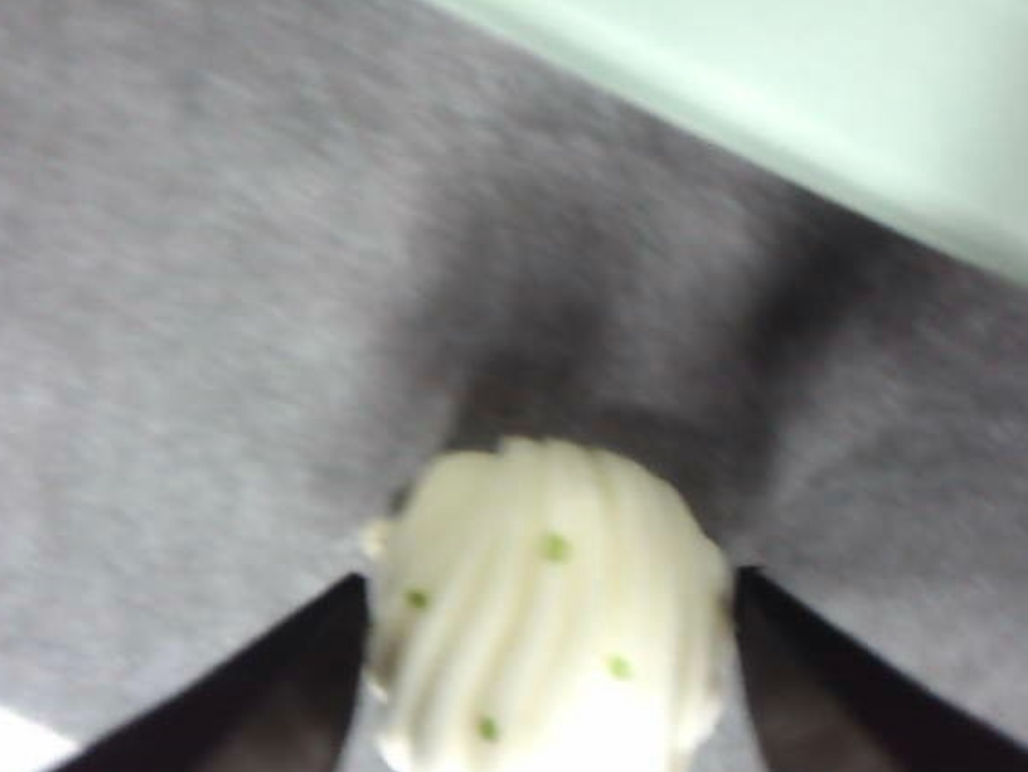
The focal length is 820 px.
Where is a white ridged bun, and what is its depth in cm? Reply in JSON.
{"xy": [550, 656], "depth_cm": 9.7}
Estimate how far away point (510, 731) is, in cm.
9.5
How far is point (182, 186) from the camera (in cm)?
12.0
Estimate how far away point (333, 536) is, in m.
0.13
